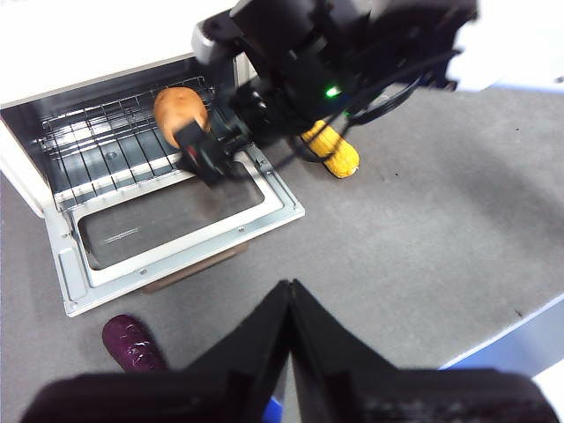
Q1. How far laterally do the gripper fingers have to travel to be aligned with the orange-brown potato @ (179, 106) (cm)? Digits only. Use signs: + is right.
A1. -13.1

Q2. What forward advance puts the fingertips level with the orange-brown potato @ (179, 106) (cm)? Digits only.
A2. 38.5

